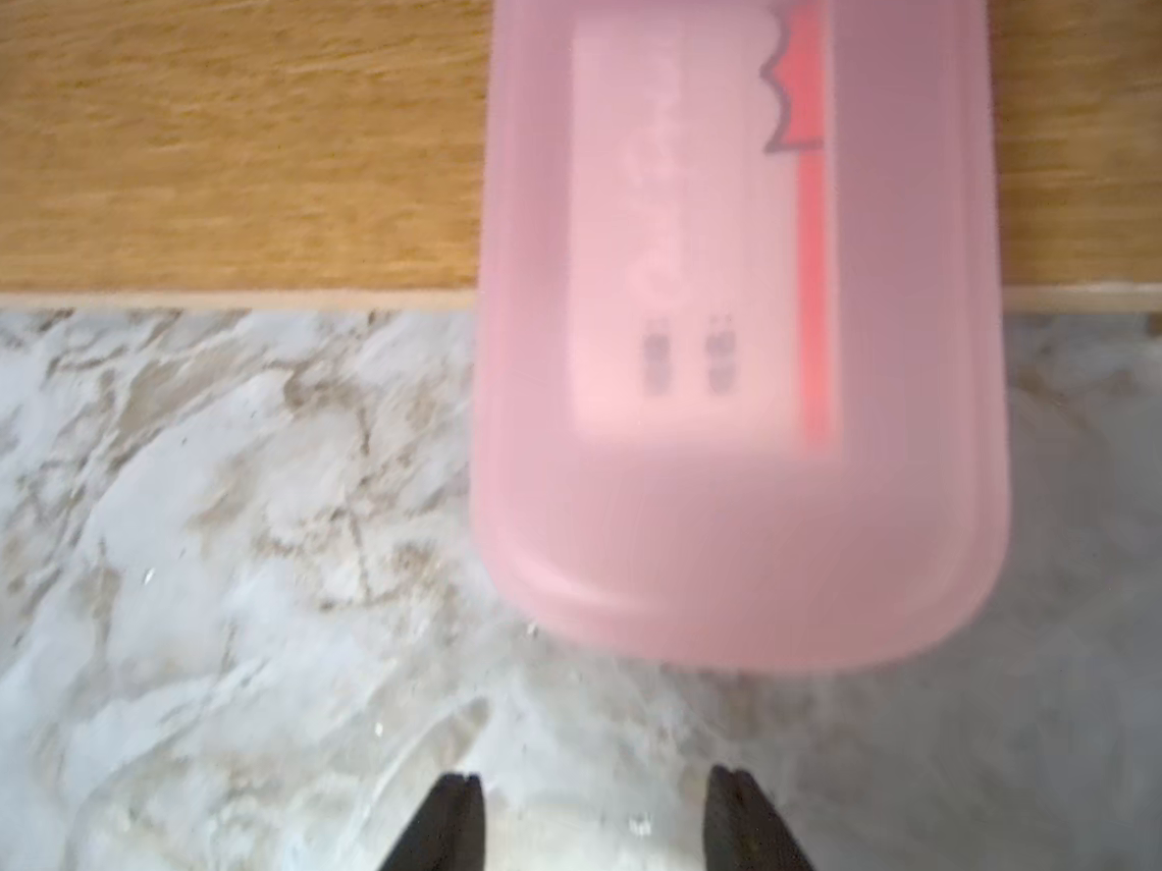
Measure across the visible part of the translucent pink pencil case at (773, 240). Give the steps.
Real span ≈ 7.4 cm
Edges: (482, 240), (996, 240)
Span in the image = 996 - 482 = 514 px
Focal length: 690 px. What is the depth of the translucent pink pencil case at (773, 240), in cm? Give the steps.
Depth = focal length * real span / span in the image = 690 * 7.4 / 514 = 9.9 cm
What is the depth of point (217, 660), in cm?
16.4
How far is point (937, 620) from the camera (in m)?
0.086
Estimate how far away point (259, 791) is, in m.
0.155
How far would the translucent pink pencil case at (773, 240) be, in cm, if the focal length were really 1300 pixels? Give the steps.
Depth = focal length * real span / span in the image = 1300 * 7.4 / 514 = 18.7 cm
